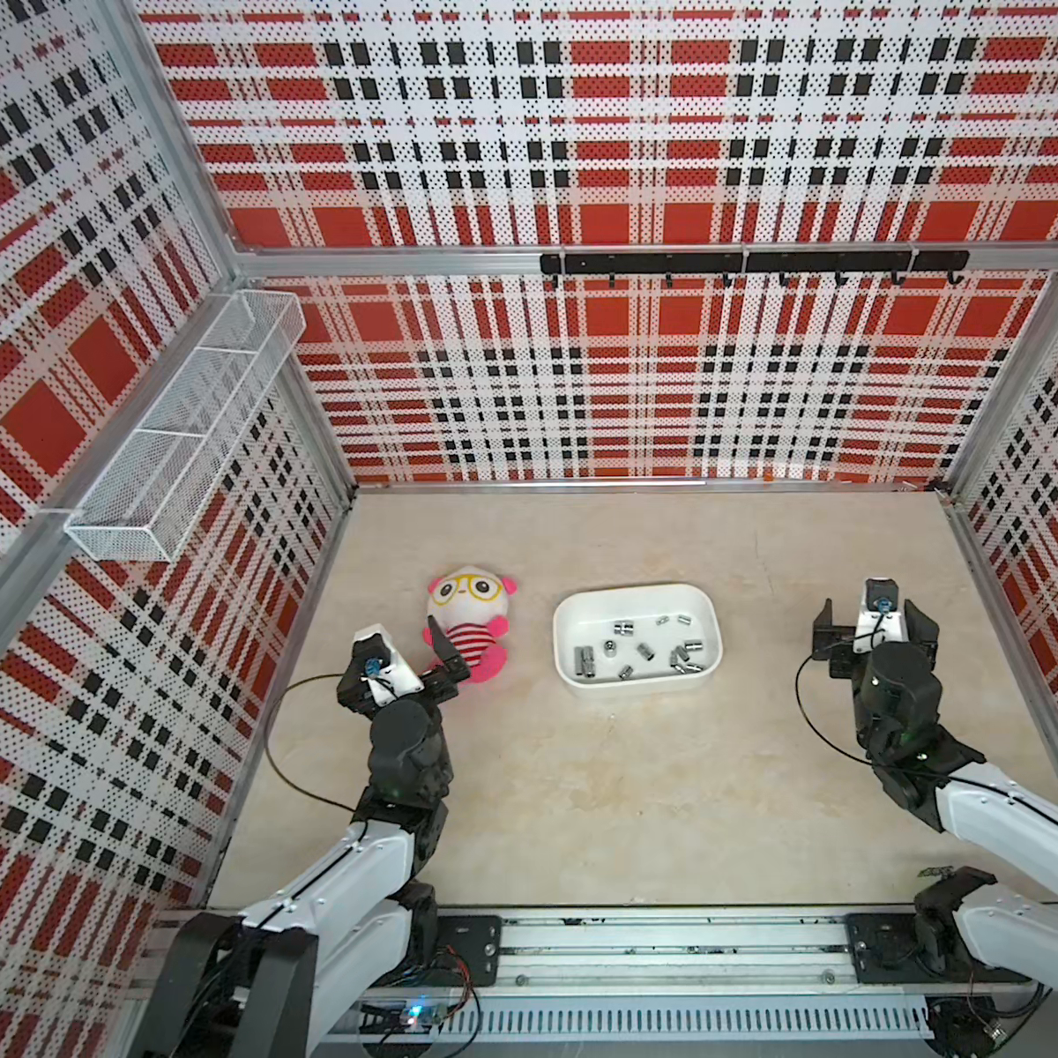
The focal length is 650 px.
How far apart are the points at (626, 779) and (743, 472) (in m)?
0.657
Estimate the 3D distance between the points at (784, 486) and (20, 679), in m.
1.141
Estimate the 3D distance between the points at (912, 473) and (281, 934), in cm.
120.8
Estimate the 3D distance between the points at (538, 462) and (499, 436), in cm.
9.6
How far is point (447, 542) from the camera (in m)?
1.151
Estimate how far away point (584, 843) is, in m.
0.836
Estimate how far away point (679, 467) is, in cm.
128.3
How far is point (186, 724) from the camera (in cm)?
83.3
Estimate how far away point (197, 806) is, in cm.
84.7
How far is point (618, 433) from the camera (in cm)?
121.9
